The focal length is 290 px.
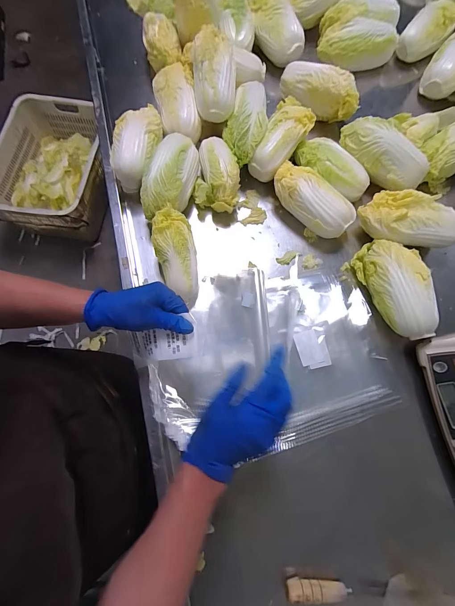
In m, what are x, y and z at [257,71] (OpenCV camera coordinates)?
(0.071, -0.547, 0.675)

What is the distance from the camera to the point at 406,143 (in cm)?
58.3

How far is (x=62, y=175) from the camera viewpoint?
53.38 inches

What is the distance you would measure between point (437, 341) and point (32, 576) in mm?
616

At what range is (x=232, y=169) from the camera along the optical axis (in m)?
0.563

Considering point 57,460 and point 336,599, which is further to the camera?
point 336,599

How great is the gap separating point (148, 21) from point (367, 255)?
71.7cm

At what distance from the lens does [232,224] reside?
632mm

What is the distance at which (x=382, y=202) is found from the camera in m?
0.562

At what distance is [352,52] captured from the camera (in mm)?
723

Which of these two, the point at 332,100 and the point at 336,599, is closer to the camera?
the point at 336,599

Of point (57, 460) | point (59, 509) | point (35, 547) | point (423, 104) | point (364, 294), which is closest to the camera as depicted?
point (35, 547)

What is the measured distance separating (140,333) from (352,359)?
0.379m

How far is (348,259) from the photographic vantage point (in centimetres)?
60.6

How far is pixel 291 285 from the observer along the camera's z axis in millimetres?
569

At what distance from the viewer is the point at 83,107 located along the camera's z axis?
4.455ft

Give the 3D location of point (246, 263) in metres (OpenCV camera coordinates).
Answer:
(0.039, -0.082, 0.593)

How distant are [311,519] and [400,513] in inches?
6.47

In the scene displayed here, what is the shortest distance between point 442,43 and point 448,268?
60.8cm

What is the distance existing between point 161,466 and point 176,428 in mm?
58

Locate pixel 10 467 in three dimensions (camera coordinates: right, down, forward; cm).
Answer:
(-16.3, 12.4, 21.5)

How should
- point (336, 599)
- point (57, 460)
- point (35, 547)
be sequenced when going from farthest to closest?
point (336, 599) > point (57, 460) > point (35, 547)

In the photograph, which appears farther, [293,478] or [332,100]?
[332,100]
